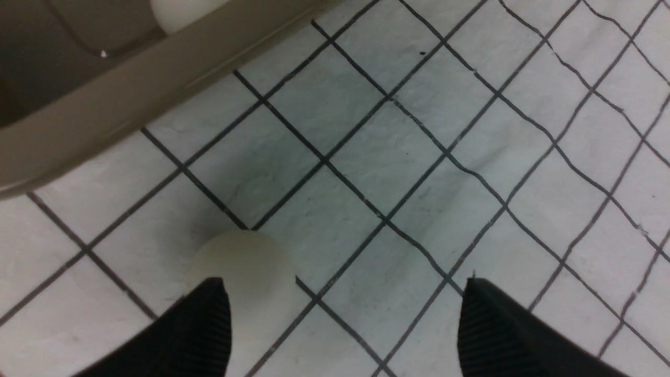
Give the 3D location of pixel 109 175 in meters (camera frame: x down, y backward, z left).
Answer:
(-0.008, -0.194, 0.093)

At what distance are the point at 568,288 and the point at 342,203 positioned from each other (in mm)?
121

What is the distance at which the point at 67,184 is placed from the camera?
0.189 metres

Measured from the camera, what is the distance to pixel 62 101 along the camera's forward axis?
0.110 metres

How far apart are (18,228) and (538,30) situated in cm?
28.2

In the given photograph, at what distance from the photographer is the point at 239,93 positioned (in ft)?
0.718

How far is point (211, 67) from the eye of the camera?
0.123 m

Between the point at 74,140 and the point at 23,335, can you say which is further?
the point at 23,335

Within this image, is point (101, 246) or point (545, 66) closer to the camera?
point (101, 246)

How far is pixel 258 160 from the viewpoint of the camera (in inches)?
8.37

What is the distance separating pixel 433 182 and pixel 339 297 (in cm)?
7.4

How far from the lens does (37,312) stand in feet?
0.575

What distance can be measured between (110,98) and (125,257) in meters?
0.093

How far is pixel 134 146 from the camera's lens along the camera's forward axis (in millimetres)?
200

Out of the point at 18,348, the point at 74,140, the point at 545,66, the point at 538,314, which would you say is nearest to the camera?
the point at 74,140

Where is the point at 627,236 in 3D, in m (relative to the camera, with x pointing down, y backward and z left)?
(0.022, -0.254, -0.155)

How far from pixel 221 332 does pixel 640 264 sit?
0.237 m

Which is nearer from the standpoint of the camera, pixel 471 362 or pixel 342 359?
pixel 471 362

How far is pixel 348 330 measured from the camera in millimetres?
202

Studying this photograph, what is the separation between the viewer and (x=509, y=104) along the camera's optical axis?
0.259 m

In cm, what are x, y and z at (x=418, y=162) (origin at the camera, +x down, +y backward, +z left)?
(-1.6, -23.4, -4.0)

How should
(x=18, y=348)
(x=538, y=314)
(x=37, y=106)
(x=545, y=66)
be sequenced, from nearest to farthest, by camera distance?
1. (x=18, y=348)
2. (x=37, y=106)
3. (x=538, y=314)
4. (x=545, y=66)

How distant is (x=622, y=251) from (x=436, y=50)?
145mm
